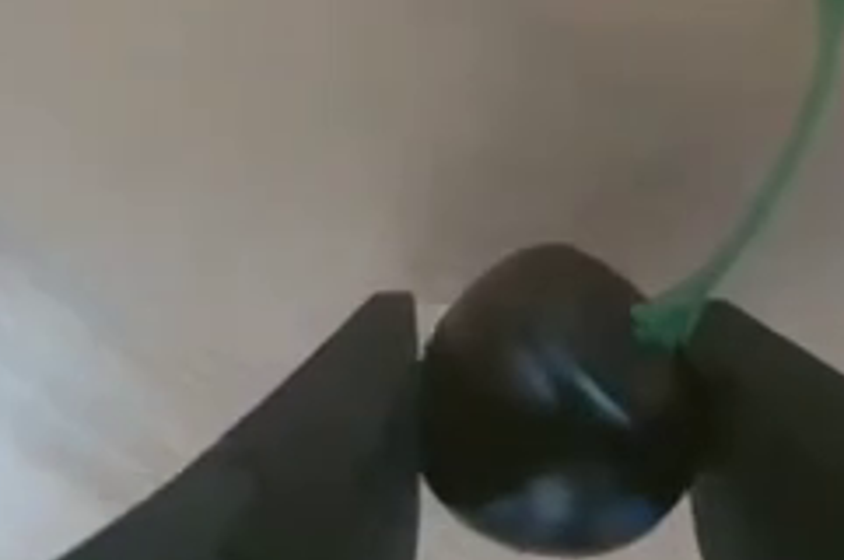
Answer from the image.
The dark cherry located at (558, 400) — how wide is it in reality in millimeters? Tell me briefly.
25 mm wide.
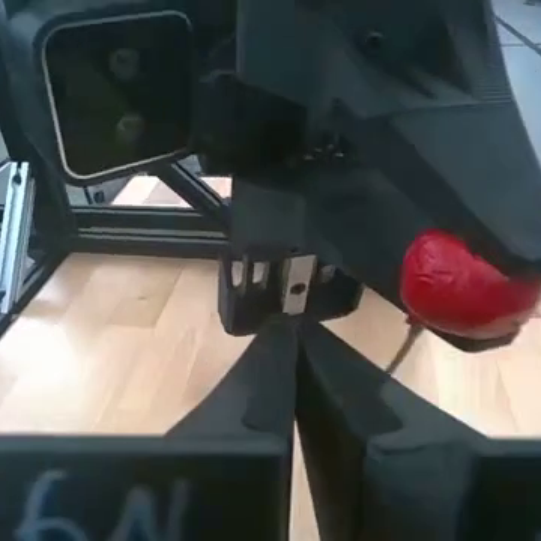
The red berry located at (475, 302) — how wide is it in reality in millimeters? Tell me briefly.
14 mm wide.
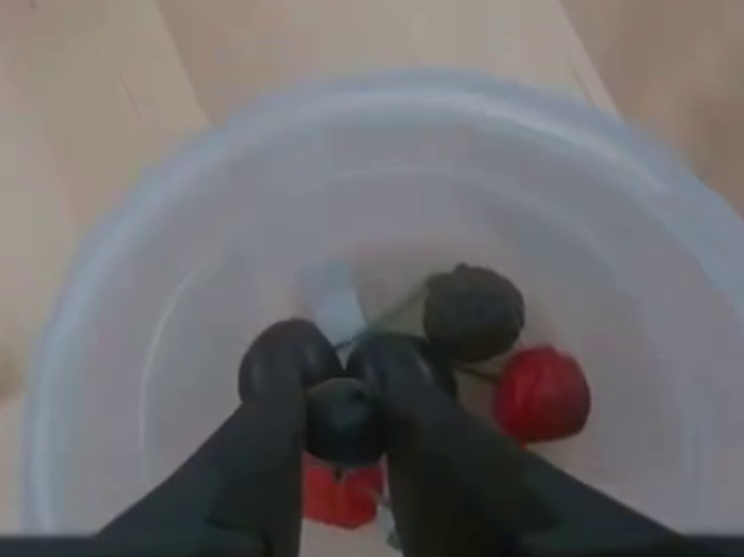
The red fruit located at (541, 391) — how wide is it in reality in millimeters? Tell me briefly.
21 mm wide.
